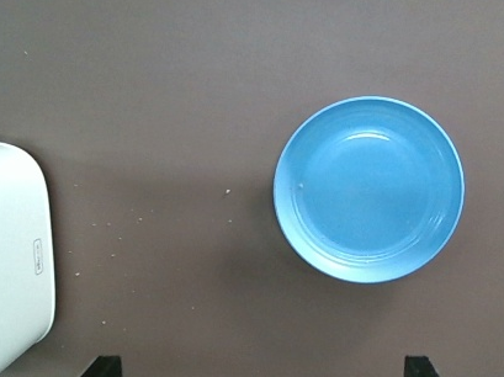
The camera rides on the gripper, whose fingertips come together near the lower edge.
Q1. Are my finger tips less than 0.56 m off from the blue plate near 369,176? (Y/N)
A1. Y

